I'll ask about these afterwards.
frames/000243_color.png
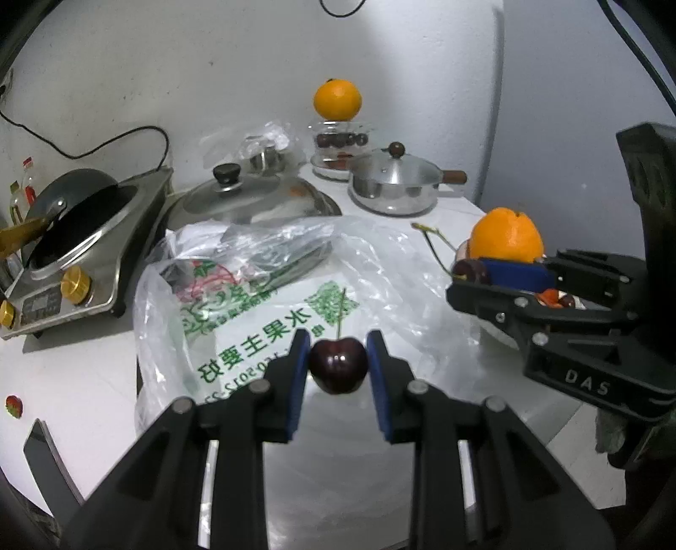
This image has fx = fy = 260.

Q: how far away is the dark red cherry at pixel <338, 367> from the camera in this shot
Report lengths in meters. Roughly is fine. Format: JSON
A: {"result_m": 0.10}
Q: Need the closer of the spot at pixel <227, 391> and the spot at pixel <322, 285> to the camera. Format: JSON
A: {"result": "spot at pixel <227, 391>"}
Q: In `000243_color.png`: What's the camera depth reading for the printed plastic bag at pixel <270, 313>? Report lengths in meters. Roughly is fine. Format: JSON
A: {"result_m": 0.26}
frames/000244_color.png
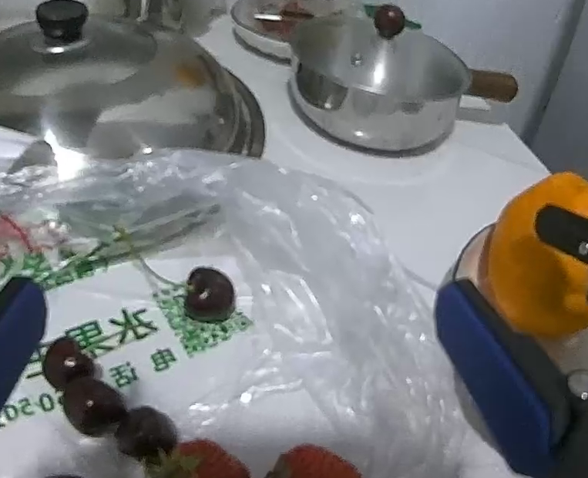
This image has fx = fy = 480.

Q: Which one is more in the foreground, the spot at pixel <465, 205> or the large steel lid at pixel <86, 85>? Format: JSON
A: {"result": "large steel lid at pixel <86, 85>"}
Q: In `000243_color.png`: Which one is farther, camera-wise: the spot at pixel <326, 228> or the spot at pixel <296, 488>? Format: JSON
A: {"result": "spot at pixel <326, 228>"}
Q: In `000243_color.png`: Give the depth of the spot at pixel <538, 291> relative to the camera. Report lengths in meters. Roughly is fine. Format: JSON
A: {"result_m": 0.13}
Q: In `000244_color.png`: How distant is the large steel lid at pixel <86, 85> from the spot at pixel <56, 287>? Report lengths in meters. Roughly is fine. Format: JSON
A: {"result_m": 0.14}
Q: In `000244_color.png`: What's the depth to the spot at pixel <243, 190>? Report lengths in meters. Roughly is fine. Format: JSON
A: {"result_m": 0.24}
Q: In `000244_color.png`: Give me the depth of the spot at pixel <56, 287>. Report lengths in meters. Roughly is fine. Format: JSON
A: {"result_m": 0.25}
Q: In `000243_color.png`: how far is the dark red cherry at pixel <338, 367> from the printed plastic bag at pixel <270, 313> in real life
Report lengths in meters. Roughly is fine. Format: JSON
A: {"result_m": 0.17}
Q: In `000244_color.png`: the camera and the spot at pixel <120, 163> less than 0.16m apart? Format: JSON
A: {"result": false}
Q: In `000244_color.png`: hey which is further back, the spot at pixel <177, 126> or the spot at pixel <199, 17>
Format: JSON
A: {"result": "spot at pixel <199, 17>"}
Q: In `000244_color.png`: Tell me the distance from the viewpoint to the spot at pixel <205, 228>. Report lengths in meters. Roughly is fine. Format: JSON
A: {"result_m": 0.29}
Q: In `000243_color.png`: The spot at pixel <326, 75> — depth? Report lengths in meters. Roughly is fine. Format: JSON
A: {"result_m": 0.49}
